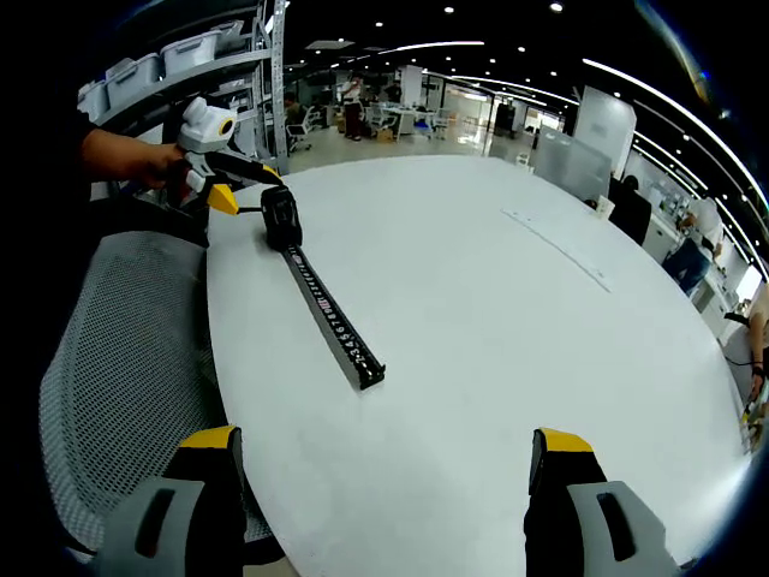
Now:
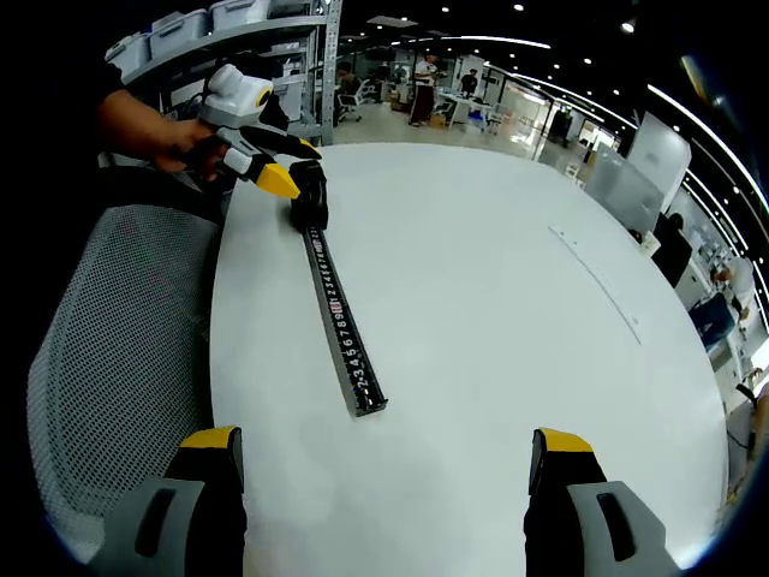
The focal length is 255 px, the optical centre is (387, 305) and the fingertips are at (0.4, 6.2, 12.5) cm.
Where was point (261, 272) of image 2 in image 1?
[250, 286]
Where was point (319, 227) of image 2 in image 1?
[295, 244]
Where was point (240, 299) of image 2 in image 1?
[235, 311]
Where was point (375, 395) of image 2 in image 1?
[373, 365]
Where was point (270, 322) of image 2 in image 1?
[267, 327]
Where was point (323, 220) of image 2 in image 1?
[298, 238]
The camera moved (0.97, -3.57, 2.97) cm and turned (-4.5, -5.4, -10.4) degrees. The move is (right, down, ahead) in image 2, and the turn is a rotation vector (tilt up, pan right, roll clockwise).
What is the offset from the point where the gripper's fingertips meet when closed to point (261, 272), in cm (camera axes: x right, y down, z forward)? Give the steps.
Match in image 1: (250, 286)
Lens distortion: small
Without the rotation = (250, 286) rotated by (4.5, 5.4, 10.4) degrees = (285, 245)
Parallax in y = 245 − 272 = -27 px
Pixels from centre = 245 − 305 = -60 px
Depth = (focal length × move down − pixels from centre × move ahead) / parallax = (255 × (-3.57) − (-60) × 2.97) / (-27) = (-910.35 − (-178.2)) / (-27) = -732.15 / (-27) = 27.1 cm
Right of the camera ≈ -14.7 cm
Down from the camera ≈ -3.9 cm
From the fingertips = (right, down, depth) − fingertips = (-14.7, -3.9, 27.1) − (0.4, 6.2, 12.5) = (-15.1, -10.1, 14.6) cm
Would the fingertips close on that exact spot? no
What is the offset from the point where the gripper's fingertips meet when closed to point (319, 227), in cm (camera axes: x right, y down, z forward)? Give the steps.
Match in image 1: (295, 244)
Lens distortion: too large to triangulate
Depth ≈ 31.1 cm
Right of the camera ≈ -8.8 cm
Down from the camera ≈ -10.0 cm
From the fingertips = (right, down, depth) − fingertips = (-8.8, -10.0, 31.1) − (0.4, 6.2, 12.5) = (-9.2, -16.2, 18.6) cm
Would the fingertips close on that exact spot? no
